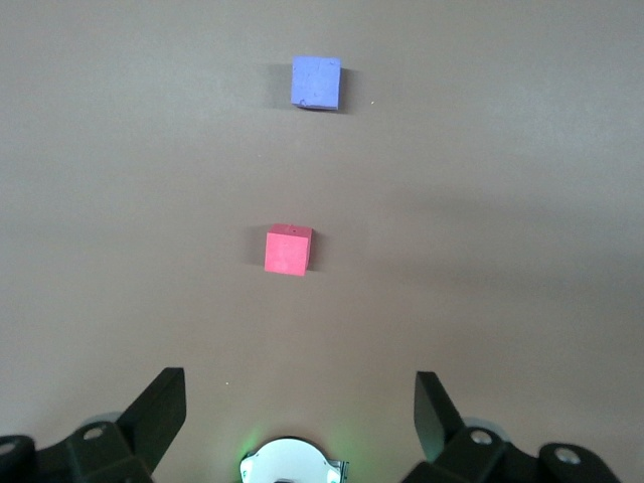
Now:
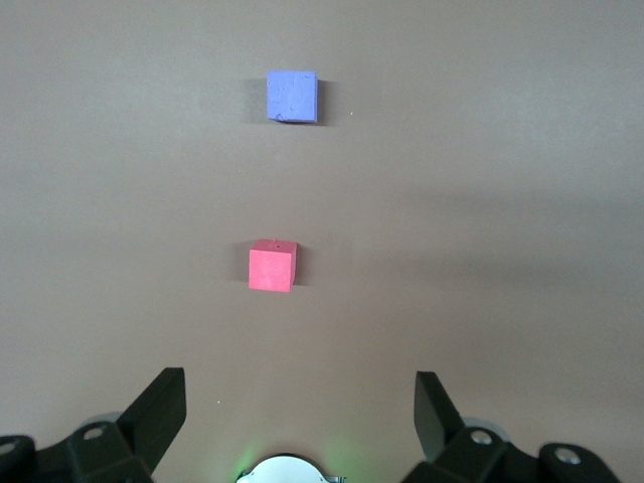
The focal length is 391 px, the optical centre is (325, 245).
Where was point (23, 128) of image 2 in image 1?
[46, 104]
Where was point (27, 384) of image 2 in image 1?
[38, 360]
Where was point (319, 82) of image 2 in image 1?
[342, 70]
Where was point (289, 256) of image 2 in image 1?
[305, 240]
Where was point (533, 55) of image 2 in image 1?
[554, 52]
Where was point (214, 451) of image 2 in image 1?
[220, 432]
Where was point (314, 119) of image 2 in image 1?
[336, 106]
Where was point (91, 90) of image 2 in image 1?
[115, 68]
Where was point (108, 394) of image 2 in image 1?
[117, 372]
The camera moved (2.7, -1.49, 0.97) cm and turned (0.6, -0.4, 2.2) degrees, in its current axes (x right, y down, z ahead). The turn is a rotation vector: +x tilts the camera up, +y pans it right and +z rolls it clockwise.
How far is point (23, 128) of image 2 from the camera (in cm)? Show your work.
In image 1: (46, 104)
Lens distortion: small
Without the rotation = (46, 104) rotated by (-0.6, 0.4, -2.2) degrees = (46, 120)
Disparity in x = 46 - 23 = 23 px
Pixels from centre = 46 - 325 = -279 px
Depth = (focal length × move right - pixels from centre × move ahead) / disparity = (391 × 2.7 - (-279) × 0.97) / 23 = (1055.7 - (-270.63)) / 23 = 1326.33 / 23 = 57.7 cm
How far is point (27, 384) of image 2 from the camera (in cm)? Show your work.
In image 1: (38, 360)
Lens distortion: small
Without the rotation = (38, 360) rotated by (-0.6, 0.4, -2.2) degrees = (46, 375)
Disparity in x = 46 - 27 = 19 px
Pixels from centre = 46 - 325 = -279 px
Depth = (focal length × move right - pixels from centre × move ahead) / disparity = (391 × 2.7 - (-279) × 0.97) / 19 = (1055.7 - (-270.63)) / 19 = 1326.33 / 19 = 69.8 cm
